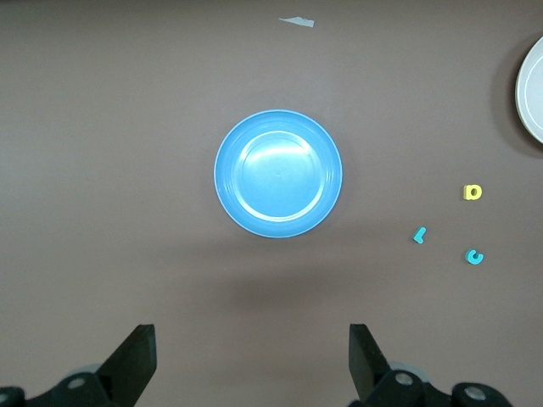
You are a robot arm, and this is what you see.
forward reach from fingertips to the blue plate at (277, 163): 36.7cm
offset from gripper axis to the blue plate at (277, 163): right: 1.6cm, then up: 10.0cm
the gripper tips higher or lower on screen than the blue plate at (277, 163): lower
